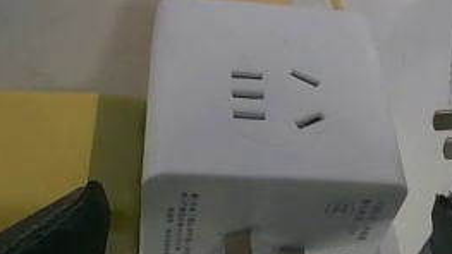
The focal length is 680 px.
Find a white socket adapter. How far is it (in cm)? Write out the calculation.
Position in the image: (272, 155)
Endpoints: (145, 155), (402, 175)
Apparent span = sqrt((402 - 145)**2 + (175 - 155)**2) = 258 px
Physical span ~ 5.8 cm
Distance = focal length * physical span / apparent span = 680 * 5.8 / 258 = 15.3 cm
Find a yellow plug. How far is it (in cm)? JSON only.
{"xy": [31, 146], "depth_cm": 16.8}
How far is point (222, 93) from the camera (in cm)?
16.0
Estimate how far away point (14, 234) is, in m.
0.112
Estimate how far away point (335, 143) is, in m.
0.157
